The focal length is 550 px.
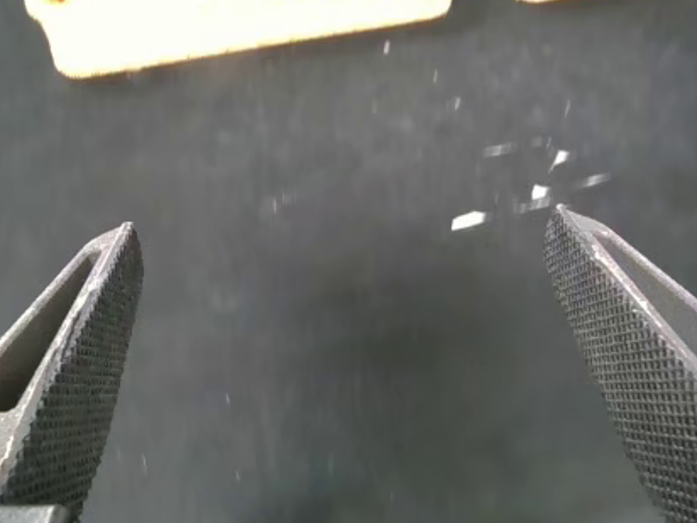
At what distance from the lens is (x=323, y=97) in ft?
1.631

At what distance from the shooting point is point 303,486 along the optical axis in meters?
0.346

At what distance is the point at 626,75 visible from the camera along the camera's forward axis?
0.540 m

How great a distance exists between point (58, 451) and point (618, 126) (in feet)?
1.765

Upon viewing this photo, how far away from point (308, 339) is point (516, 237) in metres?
0.186

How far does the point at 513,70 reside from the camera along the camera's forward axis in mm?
530

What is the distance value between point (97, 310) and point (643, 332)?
3.73 inches

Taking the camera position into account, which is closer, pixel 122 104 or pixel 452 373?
pixel 452 373

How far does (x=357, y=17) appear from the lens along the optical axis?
20.64 inches

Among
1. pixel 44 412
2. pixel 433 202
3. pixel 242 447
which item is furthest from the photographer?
pixel 433 202

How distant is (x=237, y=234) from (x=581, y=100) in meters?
0.340

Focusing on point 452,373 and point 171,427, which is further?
point 452,373

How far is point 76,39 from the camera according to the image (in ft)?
1.481

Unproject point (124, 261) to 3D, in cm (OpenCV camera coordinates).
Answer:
(-4.8, 0.0, 11.2)

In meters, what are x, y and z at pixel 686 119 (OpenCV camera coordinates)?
(0.306, -0.130, 0.523)

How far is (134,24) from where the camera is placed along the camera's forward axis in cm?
45.7

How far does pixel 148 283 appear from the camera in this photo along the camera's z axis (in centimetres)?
39.9

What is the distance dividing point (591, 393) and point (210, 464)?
265 mm

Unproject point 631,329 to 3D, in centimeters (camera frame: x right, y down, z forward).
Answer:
(4.8, 1.2, 9.9)

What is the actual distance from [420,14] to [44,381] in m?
0.549

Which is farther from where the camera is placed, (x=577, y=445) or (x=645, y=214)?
(x=645, y=214)

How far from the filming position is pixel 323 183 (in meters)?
0.455

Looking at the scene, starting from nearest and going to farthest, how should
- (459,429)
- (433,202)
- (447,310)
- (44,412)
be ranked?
(44,412)
(459,429)
(447,310)
(433,202)
